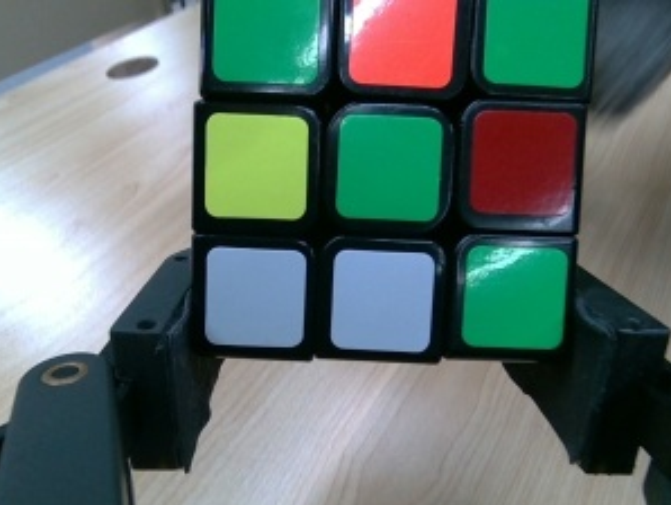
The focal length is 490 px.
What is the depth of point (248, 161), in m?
0.074
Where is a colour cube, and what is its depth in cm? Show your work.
Position in the image: (390, 109)
Edges: (194, 181), (579, 181)
Apparent size = 579 - 194 = 385 px
True size ≈ 5.9 cm
Distance = focal length · true size / apparent size = 490 · 5.9 / 385 = 7.5 cm
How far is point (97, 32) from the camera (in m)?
1.642
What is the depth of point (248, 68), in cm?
7.3
